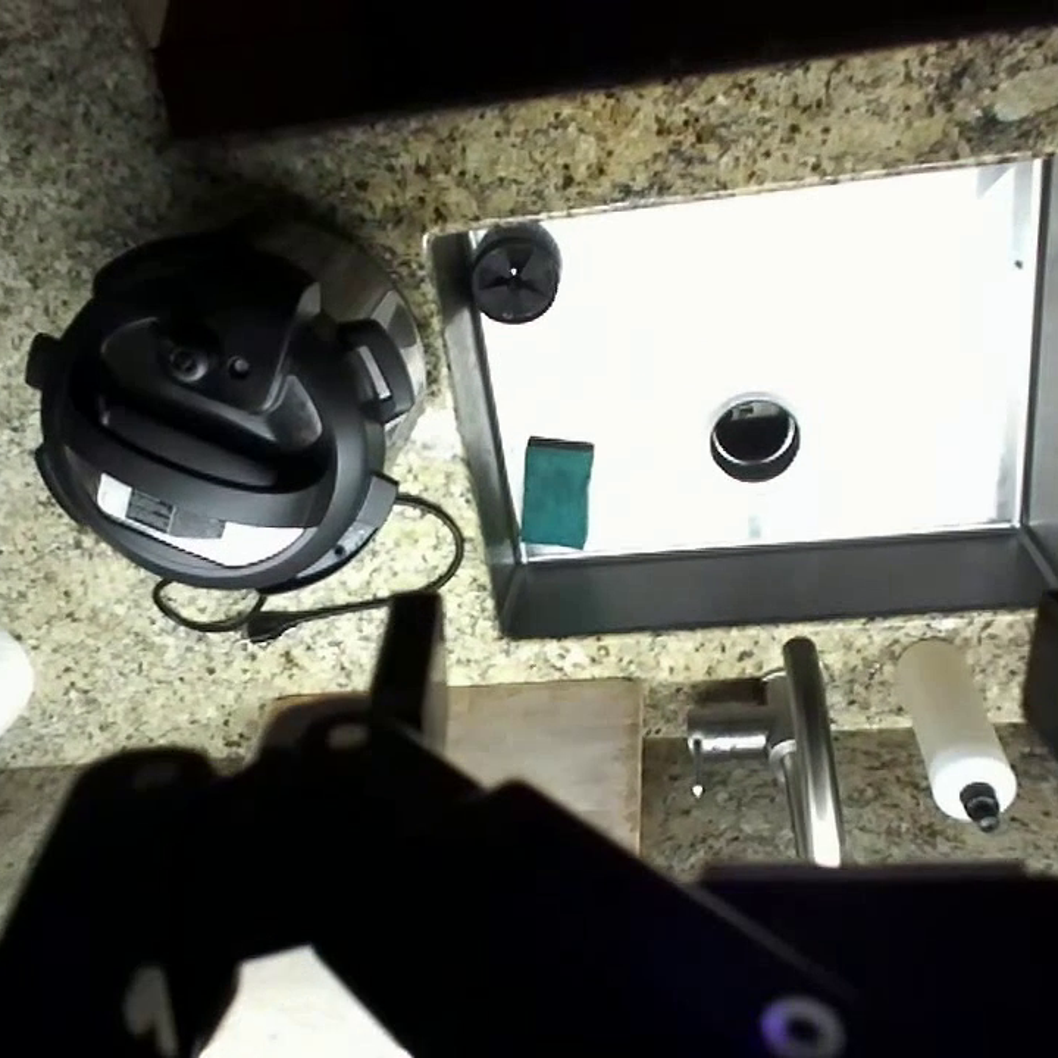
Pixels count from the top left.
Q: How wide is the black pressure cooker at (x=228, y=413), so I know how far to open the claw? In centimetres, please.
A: 24.0 cm
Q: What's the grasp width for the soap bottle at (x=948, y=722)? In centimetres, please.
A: 6.5 cm
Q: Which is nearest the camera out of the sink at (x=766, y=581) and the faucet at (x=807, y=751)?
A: The faucet
